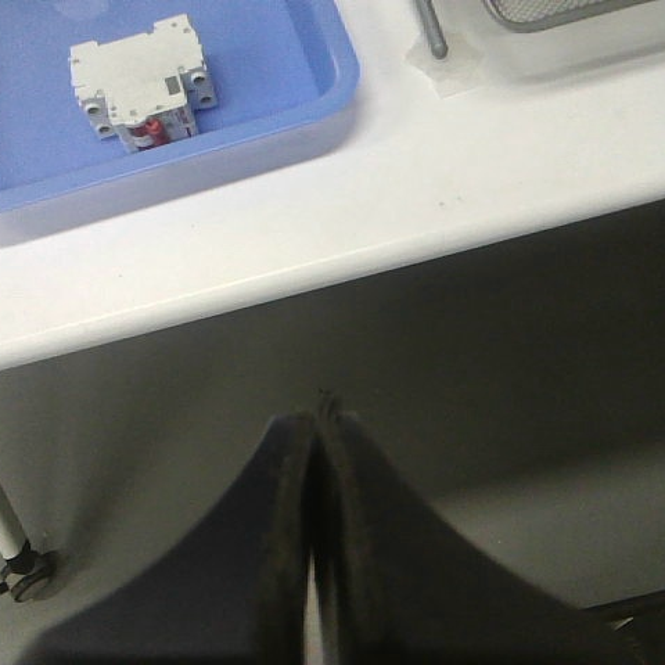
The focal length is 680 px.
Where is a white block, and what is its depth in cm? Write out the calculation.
Location: (139, 90)
Opposite edges: (81, 106), (207, 69)
Size in the image = √((207 - 81)² + (106 - 69)²) = 131 px
Real size ≈ 7.4 cm
Depth = focal length × real size / size in the image = 680 × 7.4 / 131 = 38.4 cm
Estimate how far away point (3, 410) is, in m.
1.21
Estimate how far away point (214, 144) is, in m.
0.37
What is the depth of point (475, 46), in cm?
42.9
